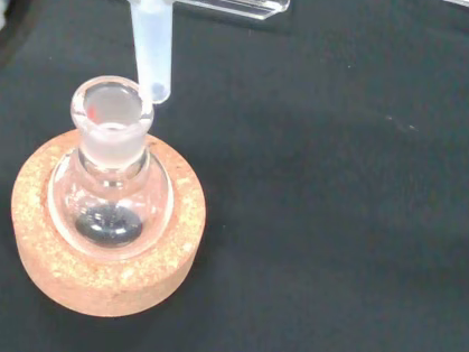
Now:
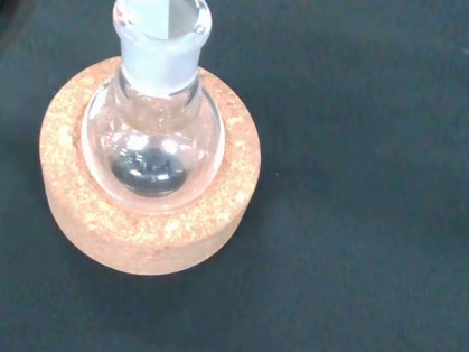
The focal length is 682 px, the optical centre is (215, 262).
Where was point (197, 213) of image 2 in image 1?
[149, 261]
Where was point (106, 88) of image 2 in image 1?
[69, 157]
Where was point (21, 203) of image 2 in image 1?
out of view
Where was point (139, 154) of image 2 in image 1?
[97, 212]
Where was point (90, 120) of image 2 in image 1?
[55, 183]
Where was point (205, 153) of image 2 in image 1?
[157, 208]
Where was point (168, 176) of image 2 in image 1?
[124, 230]
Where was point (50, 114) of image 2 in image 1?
[21, 179]
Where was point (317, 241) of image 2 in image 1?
[259, 284]
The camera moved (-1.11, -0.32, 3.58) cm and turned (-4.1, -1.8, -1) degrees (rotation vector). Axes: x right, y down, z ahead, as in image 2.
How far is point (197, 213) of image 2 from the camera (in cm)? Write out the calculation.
Same point in image 1: (149, 261)
Lens distortion: small
With the camera's turn undone = (149, 261) rotated by (4.1, 1.8, 1) degrees = (171, 211)
Parallax in x = 171 - 197 = -26 px
Pixels from centre = 171 - 215 = -44 px
Depth = (focal length * move right - pixels from centre * move ahead) / parallax = (682 * (-1.11) - (-44) * 3.58) / (-26) = (-757.02 - (-157.52)) / (-26) = -599.5 / (-26) = 23.1 cm
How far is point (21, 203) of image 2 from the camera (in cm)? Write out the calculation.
Same point in image 1: out of view, so can't triangulate
Depth by eye ≈ 25.9 cm
